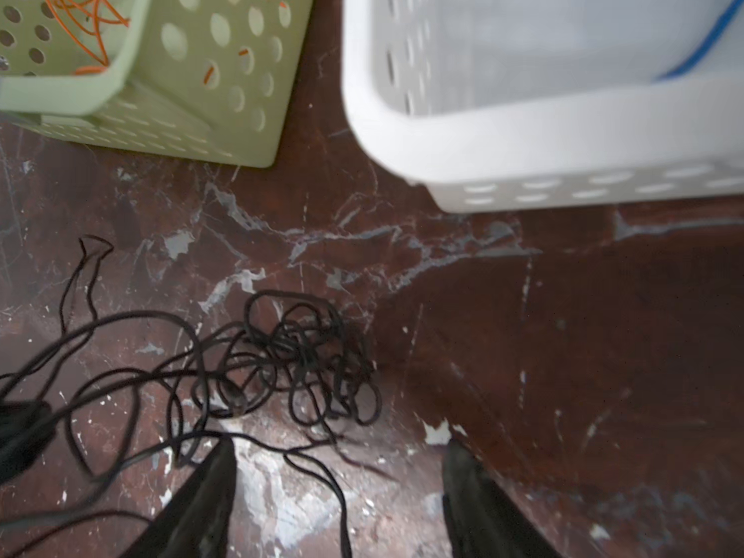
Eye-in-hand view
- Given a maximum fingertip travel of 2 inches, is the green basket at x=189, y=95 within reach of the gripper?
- no
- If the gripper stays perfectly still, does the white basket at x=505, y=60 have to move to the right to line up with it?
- no
